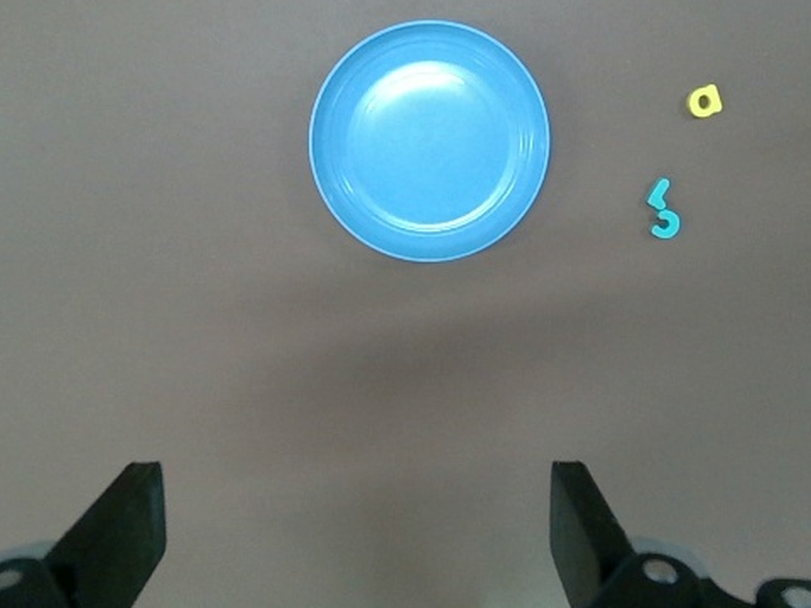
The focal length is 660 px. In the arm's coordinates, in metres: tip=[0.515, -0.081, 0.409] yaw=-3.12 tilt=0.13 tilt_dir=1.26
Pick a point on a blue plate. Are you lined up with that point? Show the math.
Blue plate: at (431, 124)
Spot straight below the gripper: (409, 199)
Gap right in the picture ≈ 0.019 m
Gap up in the picture ≈ 0.064 m
Picture right, in the arm's axes = (cos(yaw), sin(yaw)) = (cos(-3.12), sin(-3.12)) = (-1.000, -0.022)
Picture up, in the arm's axes = (-sin(yaw), cos(yaw)) = (0.022, -1.000)
Move = gap right × picture right + gap up × picture up = 0.019 × (-1.000, -0.022) + 0.064 × (0.022, -1.000) = (-0.018, -0.064) m
Target = tip + move = (0.515, -0.081) + (-0.018, -0.064) = (0.497, -0.145) m
Length of the move = √((-0.018)² + (-0.064)²) = 0.066 m
Lined up (within 0.02 m)? 0.066 ≥ 0.02, so no
